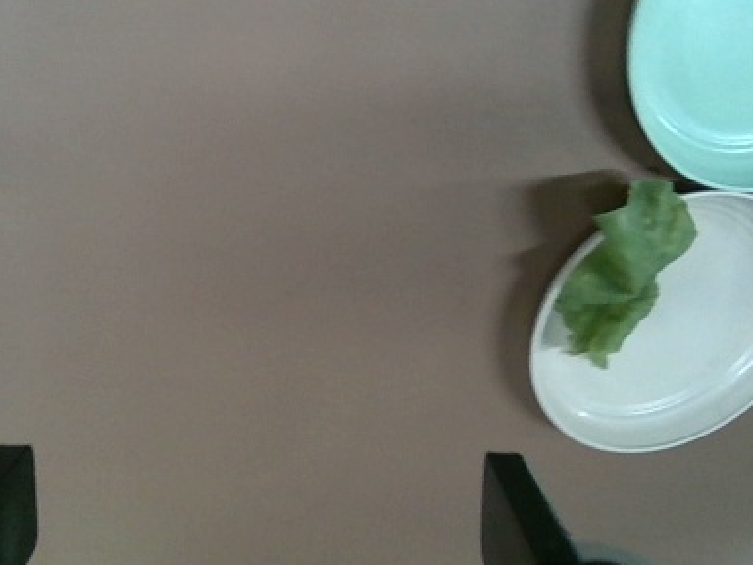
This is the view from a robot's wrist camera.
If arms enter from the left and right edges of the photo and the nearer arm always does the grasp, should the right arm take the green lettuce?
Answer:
yes
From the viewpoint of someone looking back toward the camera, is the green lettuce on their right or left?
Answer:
left
